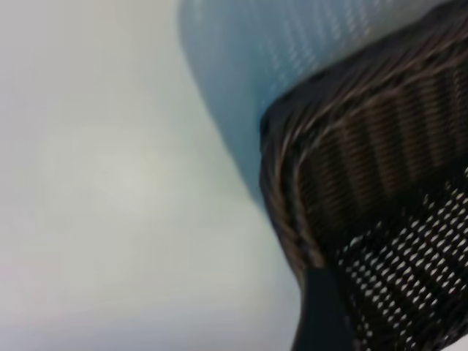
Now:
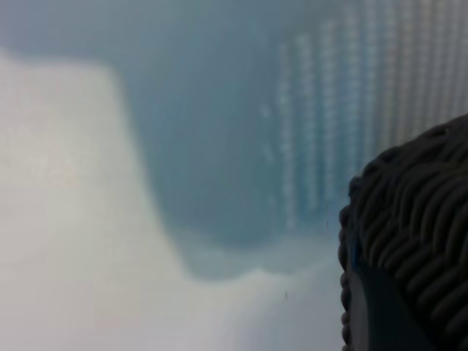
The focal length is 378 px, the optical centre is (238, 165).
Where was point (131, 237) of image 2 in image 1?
[196, 160]
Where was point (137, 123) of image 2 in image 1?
[203, 84]
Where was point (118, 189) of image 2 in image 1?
[189, 125]
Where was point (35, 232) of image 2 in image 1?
[143, 144]
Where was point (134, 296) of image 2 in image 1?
[195, 204]
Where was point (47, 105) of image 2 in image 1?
[156, 69]
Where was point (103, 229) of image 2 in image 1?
[179, 151]
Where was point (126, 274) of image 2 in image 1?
[191, 186]
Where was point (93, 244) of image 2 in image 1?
[173, 160]
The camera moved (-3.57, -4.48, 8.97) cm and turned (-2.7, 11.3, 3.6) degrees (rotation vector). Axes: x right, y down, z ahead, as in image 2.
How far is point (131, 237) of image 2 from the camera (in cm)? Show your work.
Match in image 1: (196, 160)
Lens distortion: small
With the camera's turn undone = (196, 160) rotated by (2.7, -11.3, -3.6) degrees = (117, 147)
Parallax in y = 147 - 237 = -90 px
Pixels from centre = 147 - 165 = -18 px
Depth = (focal length · move down - pixels from centre · move ahead) / parallax = (378 · (-4.48) - (-18) · 8.97) / (-90) = (-1693.44 - (-161.46)) / (-90) = -1531.98 / (-90) = 17.0 cm
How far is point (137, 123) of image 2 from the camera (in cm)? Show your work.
Match in image 1: (203, 84)
Lens distortion: small
With the camera's turn undone = (203, 84) rotated by (2.7, -11.3, -3.6) degrees = (119, 66)
Parallax in y = 66 - 123 = -57 px
Pixels from centre = 66 - 165 = -99 px
Depth = (focal length · move down - pixels from centre · move ahead) / parallax = (378 · (-4.48) - (-99) · 8.97) / (-57) = (-1693.44 - (-888.03)) / (-57) = -805.41 / (-57) = 14.1 cm
